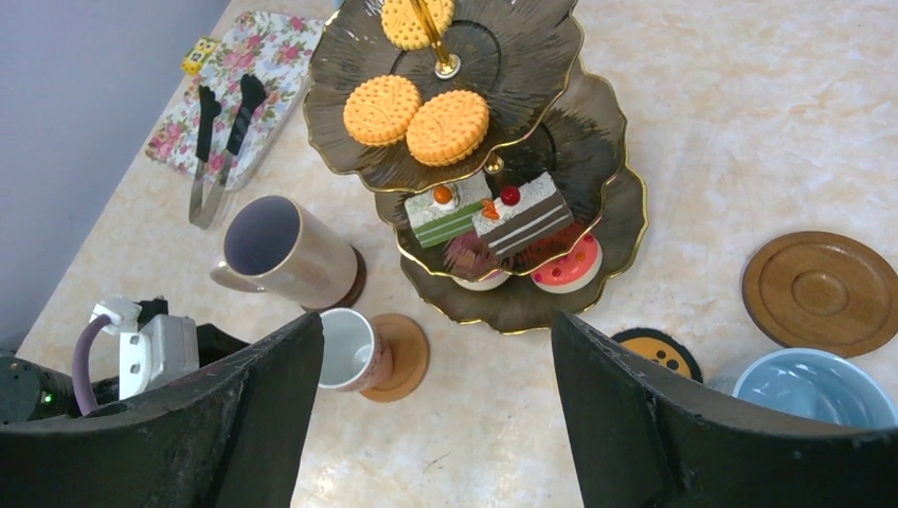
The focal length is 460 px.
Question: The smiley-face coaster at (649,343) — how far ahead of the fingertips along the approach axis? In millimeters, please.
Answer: 123

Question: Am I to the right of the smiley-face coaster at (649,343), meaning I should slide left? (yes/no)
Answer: No

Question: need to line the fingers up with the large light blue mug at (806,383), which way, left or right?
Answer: right

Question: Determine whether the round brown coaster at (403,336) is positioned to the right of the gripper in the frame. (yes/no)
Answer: No

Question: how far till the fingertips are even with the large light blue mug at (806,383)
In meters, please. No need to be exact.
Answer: 0.07

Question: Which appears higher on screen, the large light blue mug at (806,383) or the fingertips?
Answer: The fingertips

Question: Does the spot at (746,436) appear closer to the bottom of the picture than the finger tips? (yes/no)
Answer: Yes

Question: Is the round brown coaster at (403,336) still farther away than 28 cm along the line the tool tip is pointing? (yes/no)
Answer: No

